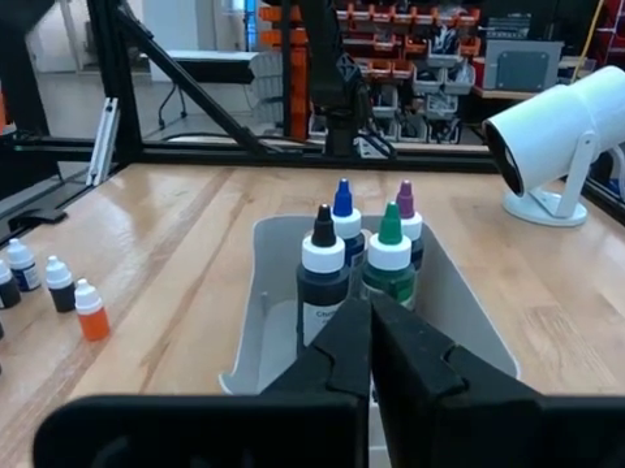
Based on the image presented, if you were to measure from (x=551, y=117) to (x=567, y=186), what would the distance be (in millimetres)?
83

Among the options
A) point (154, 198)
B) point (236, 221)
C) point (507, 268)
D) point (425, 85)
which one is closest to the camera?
point (507, 268)

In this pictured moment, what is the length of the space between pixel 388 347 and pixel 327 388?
0.025 metres

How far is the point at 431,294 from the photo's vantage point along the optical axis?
30.8 centimetres

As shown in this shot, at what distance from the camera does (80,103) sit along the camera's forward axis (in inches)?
144.95

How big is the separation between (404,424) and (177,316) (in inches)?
12.30

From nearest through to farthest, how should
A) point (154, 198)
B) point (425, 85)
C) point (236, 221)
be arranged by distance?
point (236, 221), point (154, 198), point (425, 85)

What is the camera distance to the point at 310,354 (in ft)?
0.236

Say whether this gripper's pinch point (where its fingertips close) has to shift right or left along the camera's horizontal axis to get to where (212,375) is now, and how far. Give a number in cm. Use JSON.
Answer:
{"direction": "left", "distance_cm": 8.4}

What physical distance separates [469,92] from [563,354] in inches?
82.73

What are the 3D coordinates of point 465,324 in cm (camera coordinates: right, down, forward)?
(9.0, 5.3, 24.4)

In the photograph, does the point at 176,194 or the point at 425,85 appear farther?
the point at 425,85

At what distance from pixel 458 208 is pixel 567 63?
6.927 feet

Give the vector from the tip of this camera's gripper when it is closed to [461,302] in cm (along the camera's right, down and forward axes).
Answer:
(7.6, 2.2, 14.4)

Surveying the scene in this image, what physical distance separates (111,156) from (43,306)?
14.30 inches

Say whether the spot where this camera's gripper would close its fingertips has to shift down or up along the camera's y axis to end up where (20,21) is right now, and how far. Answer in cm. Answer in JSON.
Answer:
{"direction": "up", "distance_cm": 13.7}

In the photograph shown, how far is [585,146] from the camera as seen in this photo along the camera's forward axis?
0.463 metres

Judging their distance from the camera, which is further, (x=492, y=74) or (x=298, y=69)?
(x=298, y=69)

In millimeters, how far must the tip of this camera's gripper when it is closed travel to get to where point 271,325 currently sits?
245

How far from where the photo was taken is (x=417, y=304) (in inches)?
13.31

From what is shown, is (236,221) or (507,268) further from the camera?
(236,221)

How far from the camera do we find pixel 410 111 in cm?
218.0

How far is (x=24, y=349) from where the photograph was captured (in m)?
0.322

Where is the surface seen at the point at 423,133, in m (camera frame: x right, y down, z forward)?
(0.584, -0.527, 2.198)

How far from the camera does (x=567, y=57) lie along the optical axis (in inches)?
85.27

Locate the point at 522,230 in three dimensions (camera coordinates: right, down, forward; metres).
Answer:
(0.255, -0.004, 0.503)

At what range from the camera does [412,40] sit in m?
2.065
